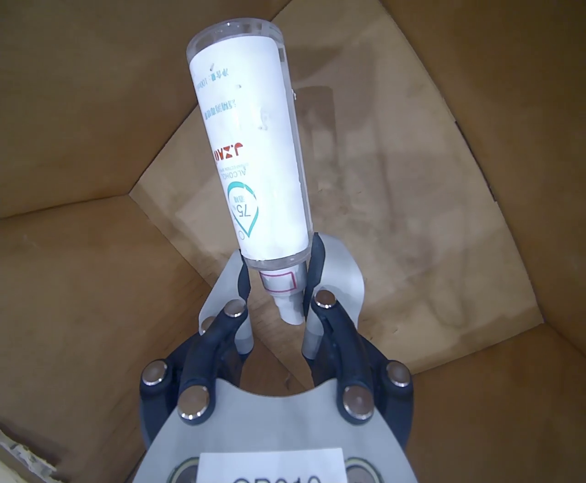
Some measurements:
Q1. what depth is the spot at pixel column 106, row 273 at
Measure in centimeters. Number only.
A1. 15.0

Q2. Is the spot at pixel column 349, row 181 less than 10 cm away from where the picture was taken?
A2. Nope

Q3. Which one's nearer, the spot at pixel column 322, row 282 or the spot at pixel column 402, row 70?
A3. spot at pixel column 322, row 282

Q4. Along the viewing direction, how far away is the spot at pixel column 138, row 71, in centimeters? Number only.
A4. 10.3

Q5. Of the spot at pixel column 100, row 67 and the spot at pixel column 365, row 152, is the latter farther from the camera?
A5. Yep

Q6. How long would a straight line from the spot at pixel column 100, row 67 to the spot at pixel column 322, row 282 be, in centimeters? Number only.
A6. 13.1

Q7. Measure the spot at pixel column 106, row 273 to the spot at pixel column 402, row 70, straight line. Measure in centimeters. Number only.
A7. 22.8

